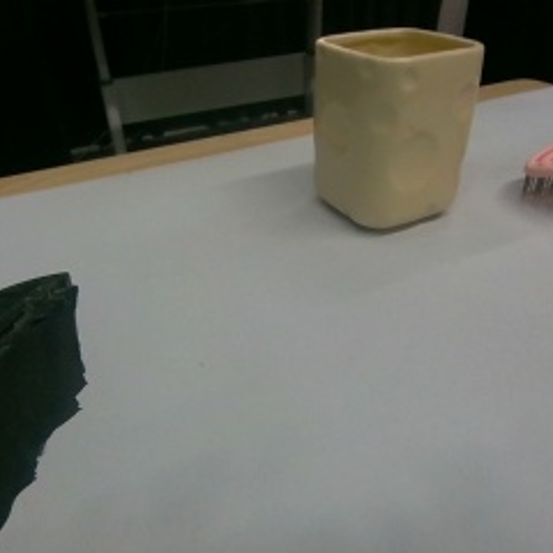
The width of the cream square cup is 98 mm.
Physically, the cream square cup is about 138 mm in length.
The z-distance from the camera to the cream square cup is 273 mm.
